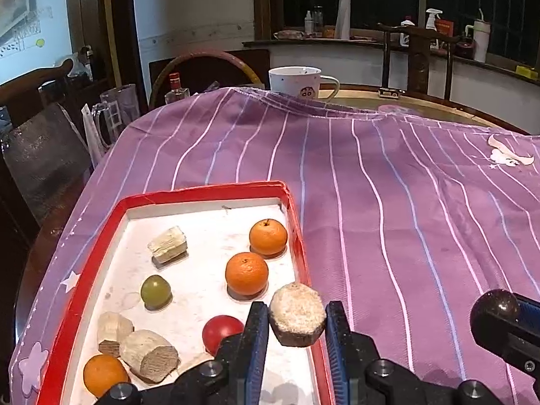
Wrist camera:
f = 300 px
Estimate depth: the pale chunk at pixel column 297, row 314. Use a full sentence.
Looking through the camera, the pale chunk at pixel column 297, row 314 is about 11.2 cm away.
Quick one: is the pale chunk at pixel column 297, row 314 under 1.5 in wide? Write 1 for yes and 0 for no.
1
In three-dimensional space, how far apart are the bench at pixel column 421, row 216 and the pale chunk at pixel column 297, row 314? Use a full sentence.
The pale chunk at pixel column 297, row 314 lies at a distance from the bench at pixel column 421, row 216 of about 26.2 cm.
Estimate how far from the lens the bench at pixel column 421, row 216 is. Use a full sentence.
Relative to the camera, the bench at pixel column 421, row 216 sits at a depth of 32.6 cm.
